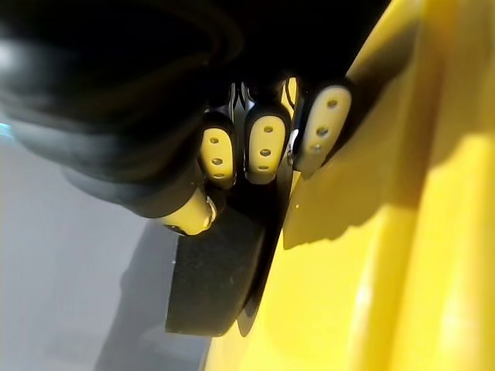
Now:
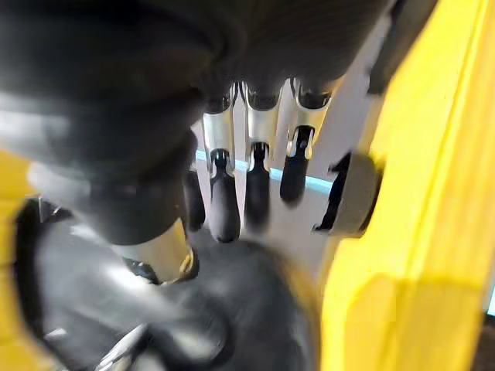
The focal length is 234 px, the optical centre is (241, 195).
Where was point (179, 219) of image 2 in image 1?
on the gripper
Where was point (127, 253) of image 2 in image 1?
on the gripper
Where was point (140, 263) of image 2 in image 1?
on the gripper
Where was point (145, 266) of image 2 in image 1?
on the gripper
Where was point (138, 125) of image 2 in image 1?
on the gripper
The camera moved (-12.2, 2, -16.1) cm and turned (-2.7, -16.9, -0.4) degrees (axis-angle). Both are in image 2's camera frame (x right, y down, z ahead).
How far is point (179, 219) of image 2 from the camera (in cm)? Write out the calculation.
Same point in image 1: it moves with the camera, so can't triangulate
Depth ≈ 7.3 cm
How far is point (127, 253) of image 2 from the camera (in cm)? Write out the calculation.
Same point in image 1: it moves with the camera, so can't triangulate
Depth ≈ 7.0 cm
